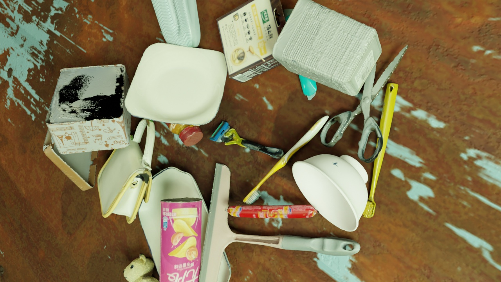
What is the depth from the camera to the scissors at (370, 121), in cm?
50.4
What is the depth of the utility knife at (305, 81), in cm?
57.2
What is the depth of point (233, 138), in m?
0.60
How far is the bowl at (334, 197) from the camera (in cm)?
49.4
